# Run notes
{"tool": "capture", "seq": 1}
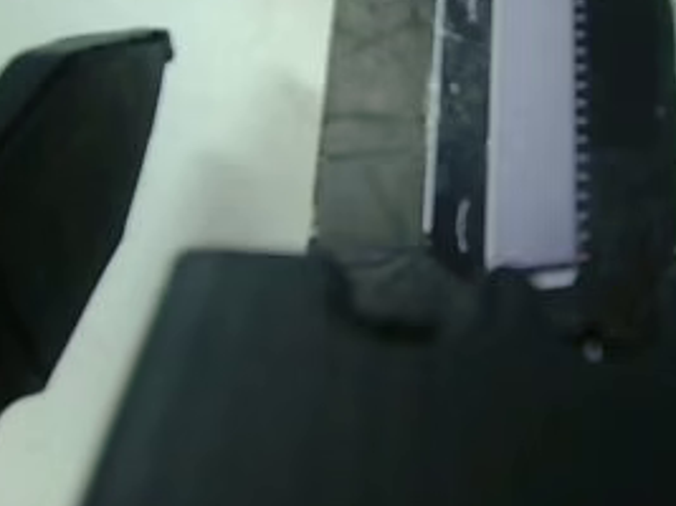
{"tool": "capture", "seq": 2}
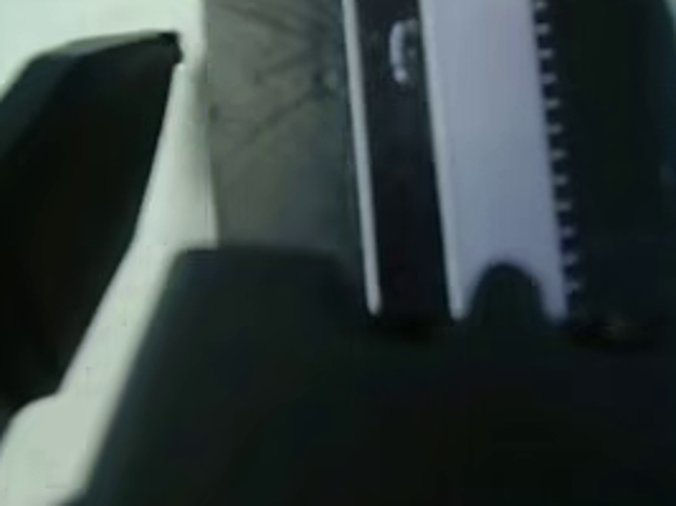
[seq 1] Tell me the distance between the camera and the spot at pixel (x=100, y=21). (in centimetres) 14.6 centimeters or so.
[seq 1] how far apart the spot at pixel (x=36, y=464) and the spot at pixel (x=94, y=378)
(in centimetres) About 1.4 centimeters apart.
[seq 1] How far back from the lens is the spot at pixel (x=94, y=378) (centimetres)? About 13.1 centimeters from the camera.
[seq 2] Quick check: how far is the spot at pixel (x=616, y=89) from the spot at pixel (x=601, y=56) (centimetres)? They're about 0.4 centimeters apart.
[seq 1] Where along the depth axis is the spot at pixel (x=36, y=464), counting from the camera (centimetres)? I'd estimate 13.0 centimeters.
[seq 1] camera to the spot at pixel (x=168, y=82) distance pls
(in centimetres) Approximately 14.2 centimeters.
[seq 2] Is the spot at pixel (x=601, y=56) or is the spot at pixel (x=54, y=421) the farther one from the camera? The more distant is the spot at pixel (x=54, y=421).
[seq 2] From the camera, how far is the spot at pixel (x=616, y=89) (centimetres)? Looks like 7.3 centimeters.
